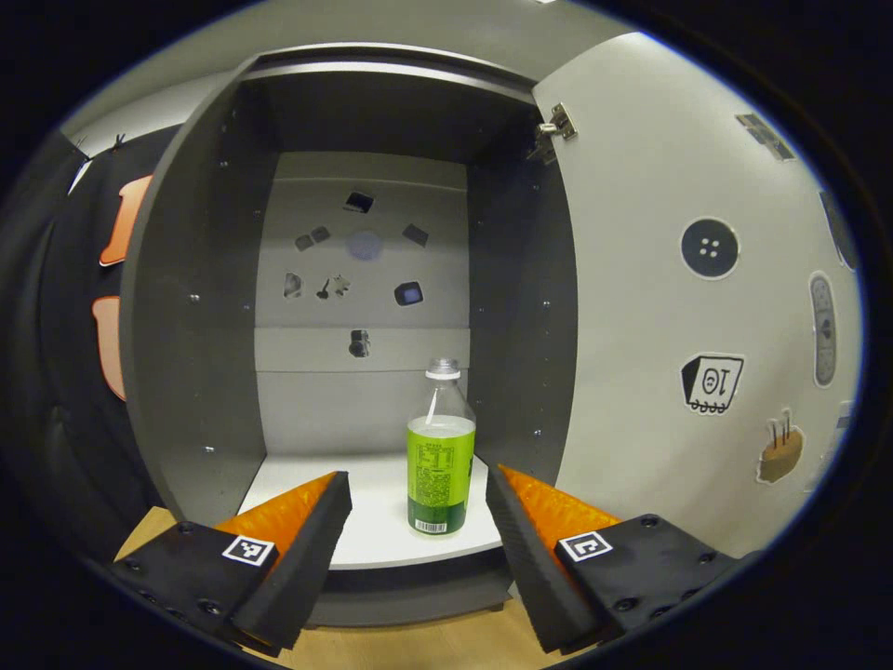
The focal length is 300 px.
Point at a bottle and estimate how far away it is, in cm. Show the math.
Pixel: (439, 422)
Opposite edges: (407, 446), (473, 446)
Size in pixels = 473 - 407 = 66 px
Real size: about 5.5 cm
Distance = focal length * real size / size in pixels = 300 * 5.5 / 66 = 25.0 cm
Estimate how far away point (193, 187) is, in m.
0.170
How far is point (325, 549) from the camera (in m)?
0.086
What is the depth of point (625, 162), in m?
0.157
